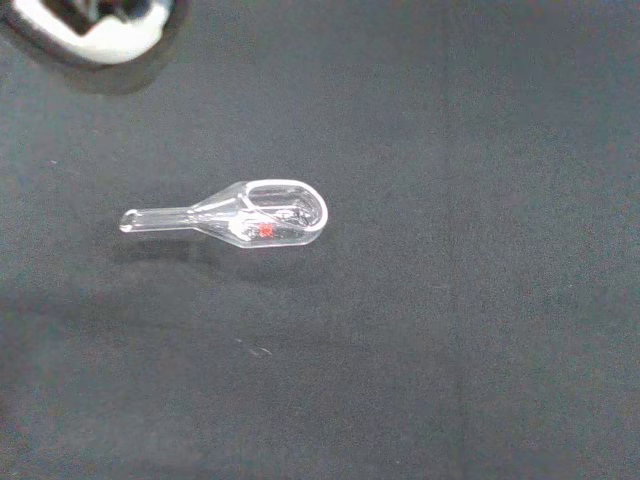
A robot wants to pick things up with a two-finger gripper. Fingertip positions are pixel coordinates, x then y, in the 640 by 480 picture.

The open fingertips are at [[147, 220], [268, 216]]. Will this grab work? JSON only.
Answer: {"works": false, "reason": "too_narrow"}

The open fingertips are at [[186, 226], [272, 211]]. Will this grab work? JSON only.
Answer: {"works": false, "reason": "too_narrow"}

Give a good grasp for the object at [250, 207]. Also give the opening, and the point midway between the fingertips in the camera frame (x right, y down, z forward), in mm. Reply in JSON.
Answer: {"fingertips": [[227, 184], [234, 255]], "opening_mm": 48, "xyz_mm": [-51, -12, 338]}

